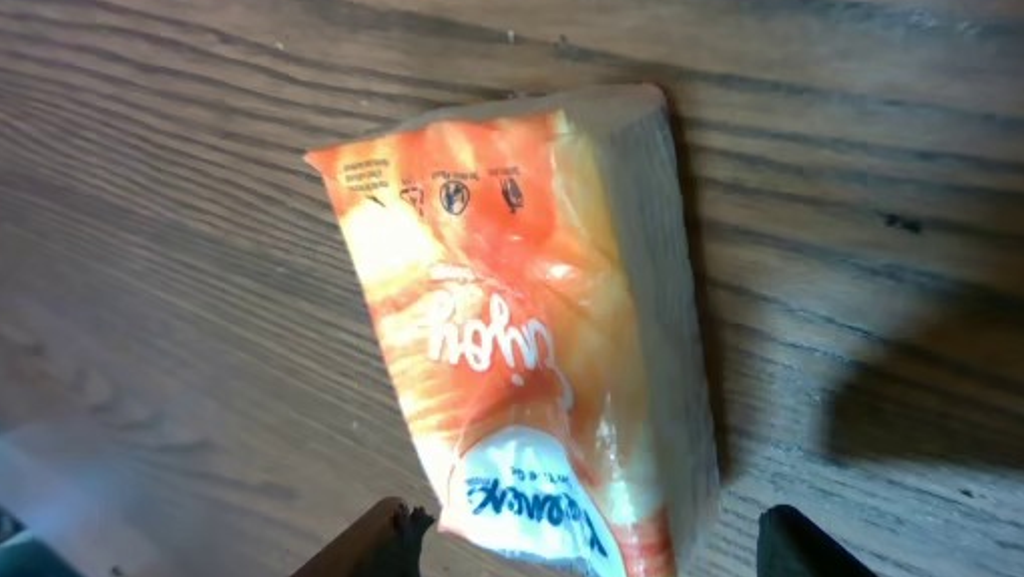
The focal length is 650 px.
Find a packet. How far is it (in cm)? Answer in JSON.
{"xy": [510, 202], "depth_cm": 8.0}
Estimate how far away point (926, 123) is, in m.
0.077
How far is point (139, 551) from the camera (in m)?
0.356
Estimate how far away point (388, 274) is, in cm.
9.9
